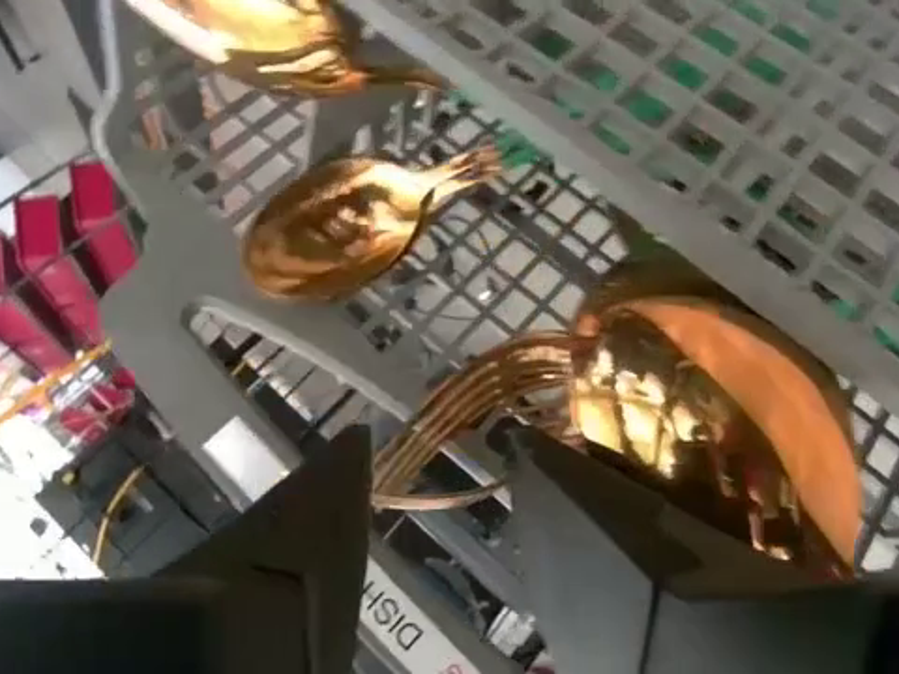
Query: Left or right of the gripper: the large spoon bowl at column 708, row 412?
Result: right
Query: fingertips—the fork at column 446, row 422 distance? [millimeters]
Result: 39
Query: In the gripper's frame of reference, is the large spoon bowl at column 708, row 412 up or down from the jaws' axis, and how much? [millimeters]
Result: 15 up
